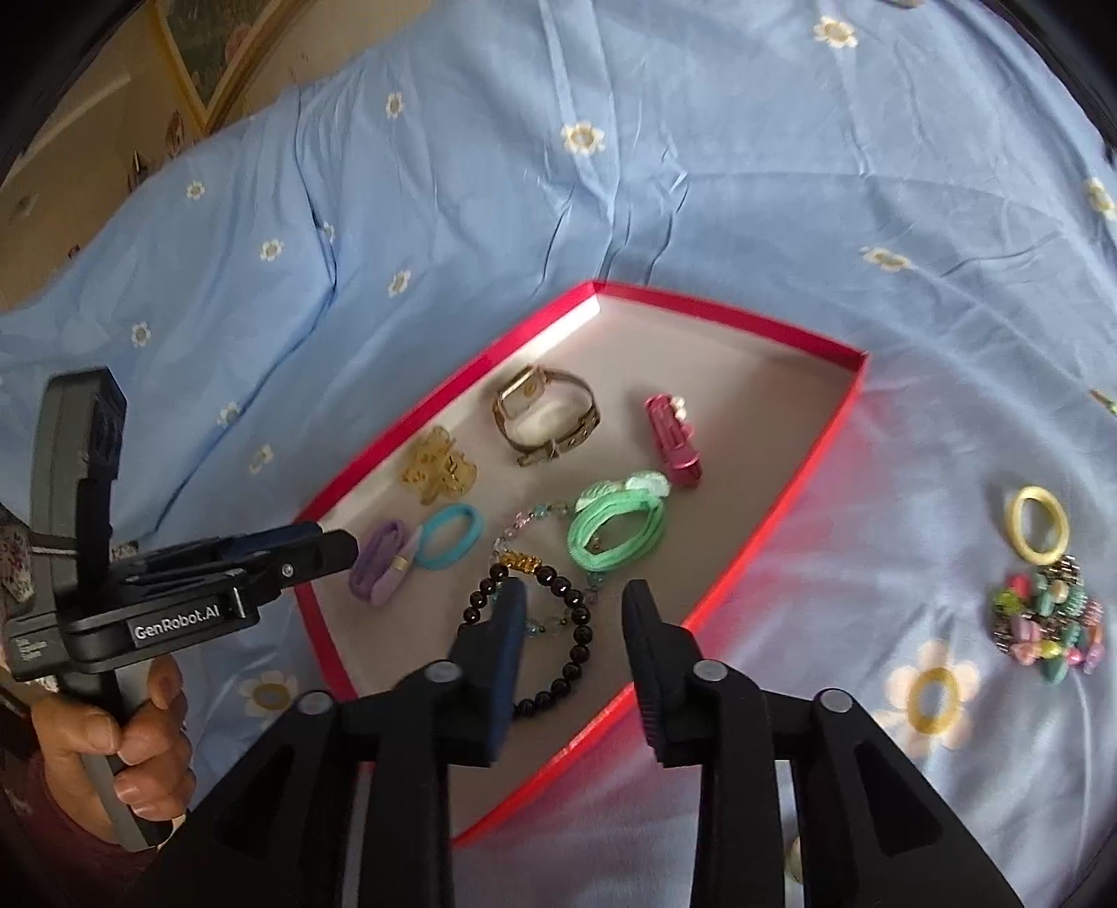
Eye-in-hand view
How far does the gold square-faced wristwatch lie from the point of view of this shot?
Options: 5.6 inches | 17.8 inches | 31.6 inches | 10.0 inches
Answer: 10.0 inches
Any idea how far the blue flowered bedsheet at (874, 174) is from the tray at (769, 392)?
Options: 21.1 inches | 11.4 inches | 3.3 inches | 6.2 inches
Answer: 11.4 inches
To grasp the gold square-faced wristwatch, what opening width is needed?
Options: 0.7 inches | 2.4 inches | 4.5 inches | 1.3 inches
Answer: 2.4 inches
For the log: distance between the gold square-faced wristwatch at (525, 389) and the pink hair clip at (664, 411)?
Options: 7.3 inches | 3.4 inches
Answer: 3.4 inches
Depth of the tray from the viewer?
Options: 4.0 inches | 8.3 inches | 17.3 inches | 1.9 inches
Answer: 8.3 inches
